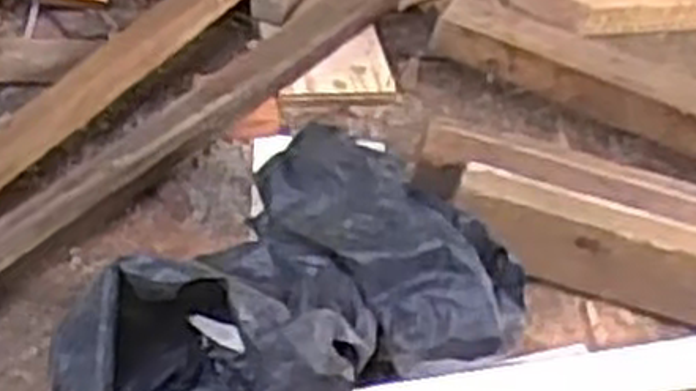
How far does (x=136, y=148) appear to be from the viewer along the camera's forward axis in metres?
0.84

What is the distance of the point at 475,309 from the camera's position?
713mm

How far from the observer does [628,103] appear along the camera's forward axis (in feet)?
3.16

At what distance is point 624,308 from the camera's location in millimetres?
869

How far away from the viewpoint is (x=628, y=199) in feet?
2.90

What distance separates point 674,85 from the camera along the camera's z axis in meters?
0.98

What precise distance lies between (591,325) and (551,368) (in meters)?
0.08

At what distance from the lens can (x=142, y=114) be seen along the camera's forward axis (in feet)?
2.95

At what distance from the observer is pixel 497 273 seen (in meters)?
0.81

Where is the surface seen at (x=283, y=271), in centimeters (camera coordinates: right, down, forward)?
(-4.0, 4.7, 74.0)

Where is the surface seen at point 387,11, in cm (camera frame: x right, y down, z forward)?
(3.1, -15.2, 102.1)

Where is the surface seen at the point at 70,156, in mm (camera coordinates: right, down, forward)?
(-201, -29, 860)

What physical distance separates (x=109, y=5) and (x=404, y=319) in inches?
15.99

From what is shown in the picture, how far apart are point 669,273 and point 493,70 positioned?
0.715 ft

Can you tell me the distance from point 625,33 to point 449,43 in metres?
0.19

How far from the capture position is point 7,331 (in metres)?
0.76
